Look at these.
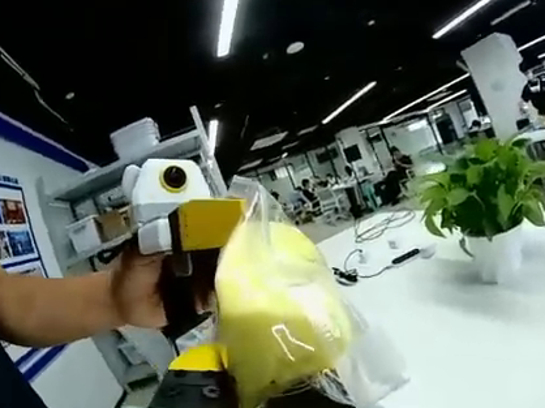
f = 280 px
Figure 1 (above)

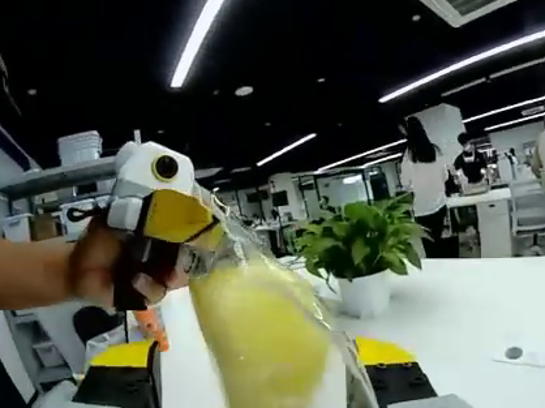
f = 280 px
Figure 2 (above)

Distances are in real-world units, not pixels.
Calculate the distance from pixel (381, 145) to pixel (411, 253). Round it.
17 feet.
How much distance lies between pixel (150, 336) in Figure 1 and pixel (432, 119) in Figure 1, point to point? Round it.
20 feet.
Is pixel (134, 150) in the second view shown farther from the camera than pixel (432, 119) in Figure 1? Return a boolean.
False
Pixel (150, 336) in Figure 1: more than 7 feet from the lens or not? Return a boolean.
False
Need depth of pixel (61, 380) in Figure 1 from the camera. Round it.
4 feet.
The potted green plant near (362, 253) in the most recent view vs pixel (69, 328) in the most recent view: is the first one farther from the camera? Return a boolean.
False
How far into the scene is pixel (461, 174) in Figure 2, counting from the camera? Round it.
11 feet.
